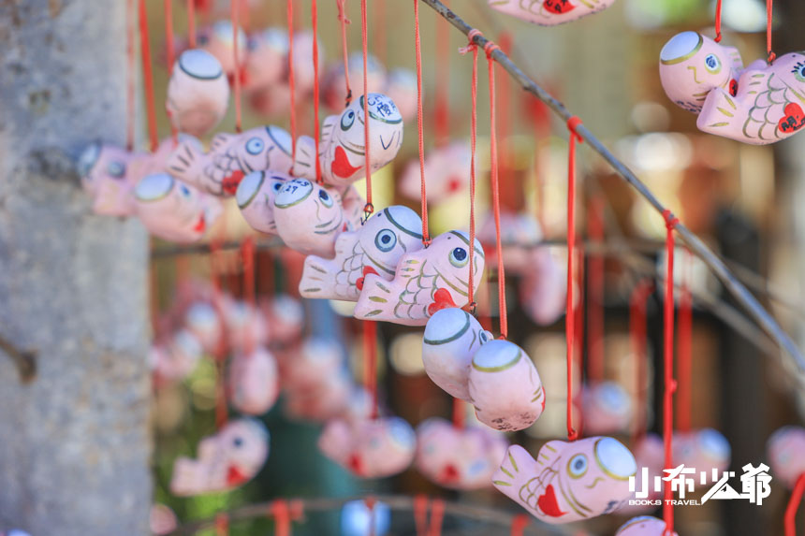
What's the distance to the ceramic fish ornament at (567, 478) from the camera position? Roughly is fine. 497 millimeters
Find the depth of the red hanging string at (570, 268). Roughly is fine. 479 millimeters
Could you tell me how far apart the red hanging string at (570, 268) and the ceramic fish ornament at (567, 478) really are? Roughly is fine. 84 millimeters
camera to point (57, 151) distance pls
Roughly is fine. 657 millimeters
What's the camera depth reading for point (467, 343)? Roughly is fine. 491 millimeters
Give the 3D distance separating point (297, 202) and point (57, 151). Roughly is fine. 194 millimeters
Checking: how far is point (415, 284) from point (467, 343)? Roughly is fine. 35 millimeters
